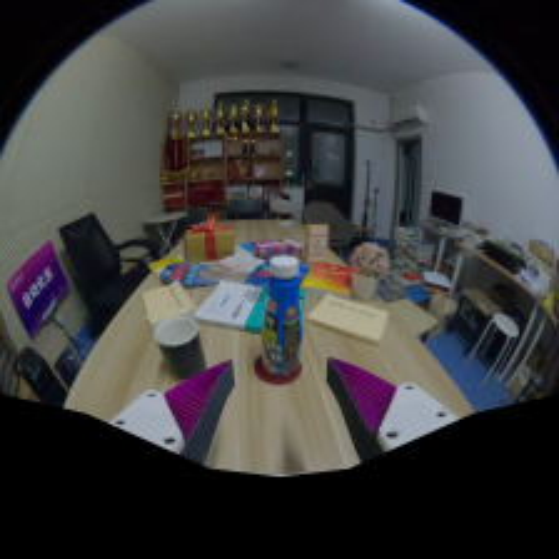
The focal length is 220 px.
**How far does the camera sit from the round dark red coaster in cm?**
Maybe 35.7 centimetres.

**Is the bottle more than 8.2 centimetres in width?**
No

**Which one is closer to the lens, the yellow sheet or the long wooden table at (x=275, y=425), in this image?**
Closer: the long wooden table

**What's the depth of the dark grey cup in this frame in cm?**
About 31.3 centimetres.

